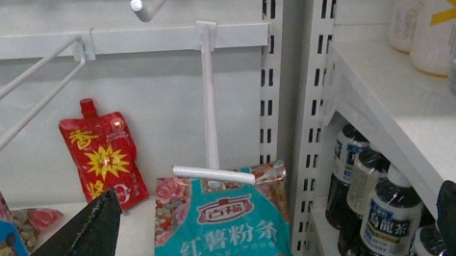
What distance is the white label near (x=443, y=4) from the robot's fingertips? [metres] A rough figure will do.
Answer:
The gap is 0.36 metres.
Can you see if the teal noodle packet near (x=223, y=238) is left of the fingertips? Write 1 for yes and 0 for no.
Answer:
1
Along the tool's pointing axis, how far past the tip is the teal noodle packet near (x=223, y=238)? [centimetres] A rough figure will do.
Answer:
26 centimetres forward.
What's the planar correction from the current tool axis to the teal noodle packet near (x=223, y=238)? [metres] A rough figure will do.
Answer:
Move 0.03 metres left and 0.30 metres down.
